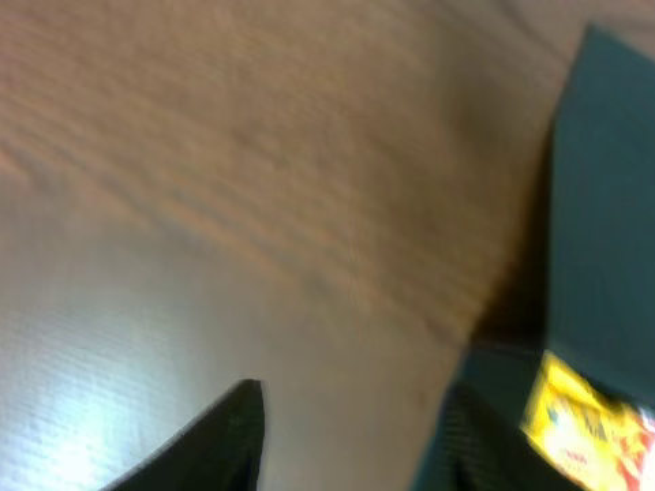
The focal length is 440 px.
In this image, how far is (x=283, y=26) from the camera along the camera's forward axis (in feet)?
0.90

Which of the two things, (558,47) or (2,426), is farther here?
(558,47)

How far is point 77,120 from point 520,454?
276 millimetres

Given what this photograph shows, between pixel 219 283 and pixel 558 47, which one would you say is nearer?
pixel 219 283

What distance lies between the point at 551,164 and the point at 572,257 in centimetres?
7.1

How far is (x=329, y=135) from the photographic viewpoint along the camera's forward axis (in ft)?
0.90

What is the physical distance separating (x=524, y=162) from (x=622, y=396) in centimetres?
15.6

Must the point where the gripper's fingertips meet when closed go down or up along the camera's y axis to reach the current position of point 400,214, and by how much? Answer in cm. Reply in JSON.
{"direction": "up", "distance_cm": 5.3}

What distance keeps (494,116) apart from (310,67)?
0.12 meters

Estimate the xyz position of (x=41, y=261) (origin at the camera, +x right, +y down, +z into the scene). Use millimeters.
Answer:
(-155, 9, 248)

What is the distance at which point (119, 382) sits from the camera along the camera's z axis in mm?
248

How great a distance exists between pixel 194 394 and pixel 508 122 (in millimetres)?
260

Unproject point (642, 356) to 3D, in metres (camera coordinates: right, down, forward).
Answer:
(0.154, 0.054, 0.207)

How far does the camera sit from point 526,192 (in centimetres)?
28.8

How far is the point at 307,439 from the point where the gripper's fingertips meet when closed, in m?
0.18

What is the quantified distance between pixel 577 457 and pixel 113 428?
23.7 cm

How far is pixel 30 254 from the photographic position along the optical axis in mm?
247

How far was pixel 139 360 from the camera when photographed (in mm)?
250

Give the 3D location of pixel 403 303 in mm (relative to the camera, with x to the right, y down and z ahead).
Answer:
(47, 36, 272)

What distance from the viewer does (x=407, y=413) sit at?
0.27 metres

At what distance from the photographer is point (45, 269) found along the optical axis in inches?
9.76

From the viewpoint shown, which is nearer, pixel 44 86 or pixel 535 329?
pixel 44 86

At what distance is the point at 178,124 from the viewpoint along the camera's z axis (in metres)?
0.26

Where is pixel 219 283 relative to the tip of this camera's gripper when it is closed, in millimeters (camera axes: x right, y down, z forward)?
(-66, -12, 164)

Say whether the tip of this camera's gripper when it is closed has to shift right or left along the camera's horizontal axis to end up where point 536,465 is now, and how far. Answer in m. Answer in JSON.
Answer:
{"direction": "right", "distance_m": 0.024}
